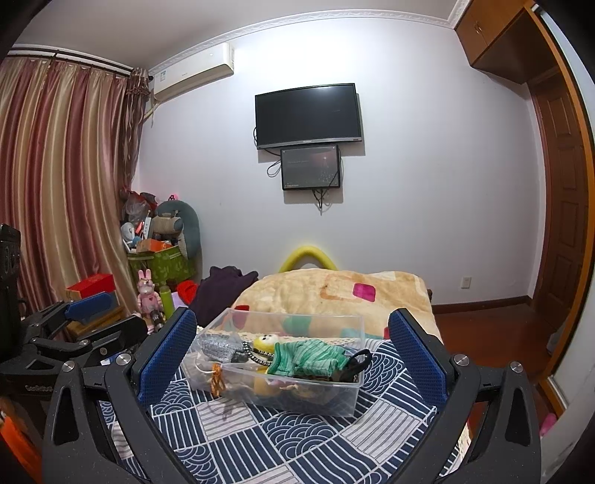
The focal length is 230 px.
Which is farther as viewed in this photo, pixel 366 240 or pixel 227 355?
pixel 366 240

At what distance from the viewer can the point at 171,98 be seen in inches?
63.58

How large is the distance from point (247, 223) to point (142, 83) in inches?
73.34

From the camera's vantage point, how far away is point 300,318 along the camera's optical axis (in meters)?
0.385

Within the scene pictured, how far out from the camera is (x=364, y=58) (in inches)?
47.25

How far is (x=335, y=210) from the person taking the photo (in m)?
1.540

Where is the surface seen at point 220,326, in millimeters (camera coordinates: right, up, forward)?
(-127, -143, 385)

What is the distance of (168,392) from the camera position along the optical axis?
0.279 meters

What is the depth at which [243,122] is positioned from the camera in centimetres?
153.2

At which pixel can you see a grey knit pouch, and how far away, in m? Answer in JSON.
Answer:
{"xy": [218, 346], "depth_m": 0.279}

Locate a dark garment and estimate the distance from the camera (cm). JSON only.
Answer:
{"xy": [223, 287], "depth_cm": 89.7}

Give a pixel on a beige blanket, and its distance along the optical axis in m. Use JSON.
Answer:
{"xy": [327, 294], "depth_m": 0.779}

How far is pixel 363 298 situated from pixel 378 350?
438mm

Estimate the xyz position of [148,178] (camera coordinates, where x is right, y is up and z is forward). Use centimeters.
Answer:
(-137.4, 65.7, 184.2)

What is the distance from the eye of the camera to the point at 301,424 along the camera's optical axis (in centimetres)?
22.6

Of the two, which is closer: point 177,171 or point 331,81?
point 331,81

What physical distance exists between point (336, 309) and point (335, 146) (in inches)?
43.04

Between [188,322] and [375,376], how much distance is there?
29.2cm

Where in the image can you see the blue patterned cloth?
(260,447)

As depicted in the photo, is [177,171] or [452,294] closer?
[452,294]

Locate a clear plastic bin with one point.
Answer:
(346,402)

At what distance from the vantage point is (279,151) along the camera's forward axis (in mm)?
1530
